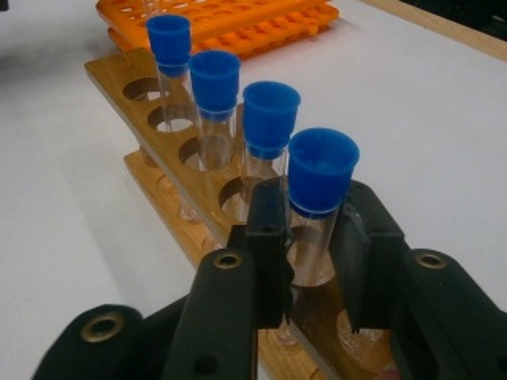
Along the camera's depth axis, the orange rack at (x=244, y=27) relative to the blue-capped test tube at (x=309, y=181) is farther.
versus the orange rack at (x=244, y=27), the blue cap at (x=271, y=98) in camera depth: closer
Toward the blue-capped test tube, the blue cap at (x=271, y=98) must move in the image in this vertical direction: down.
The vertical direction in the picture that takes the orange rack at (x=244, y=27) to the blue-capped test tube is down.
